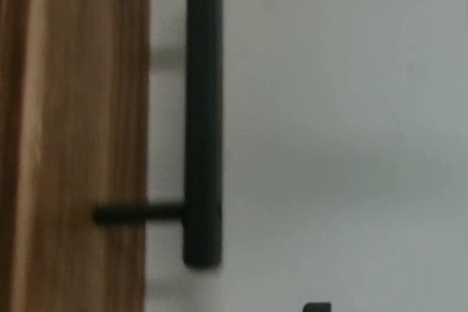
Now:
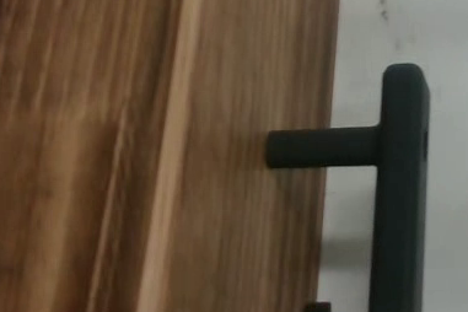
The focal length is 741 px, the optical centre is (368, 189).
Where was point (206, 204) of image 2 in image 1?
out of view
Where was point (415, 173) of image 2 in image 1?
out of view
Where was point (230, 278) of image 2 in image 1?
[86, 36]
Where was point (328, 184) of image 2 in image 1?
[152, 8]
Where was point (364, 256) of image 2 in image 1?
[183, 58]
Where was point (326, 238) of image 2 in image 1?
[153, 47]
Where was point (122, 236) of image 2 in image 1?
out of view
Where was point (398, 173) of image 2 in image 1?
out of view
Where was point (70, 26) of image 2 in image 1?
out of view
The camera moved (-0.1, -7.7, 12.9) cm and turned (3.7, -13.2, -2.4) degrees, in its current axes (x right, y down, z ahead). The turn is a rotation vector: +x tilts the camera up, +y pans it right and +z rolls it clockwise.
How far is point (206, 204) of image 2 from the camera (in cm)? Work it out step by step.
Same point in image 1: out of view, so can't triangulate
Estimated depth ~ 21.6 cm
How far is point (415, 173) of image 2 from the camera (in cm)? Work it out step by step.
Same point in image 1: out of view, so can't triangulate
Estimated depth ~ 23.7 cm
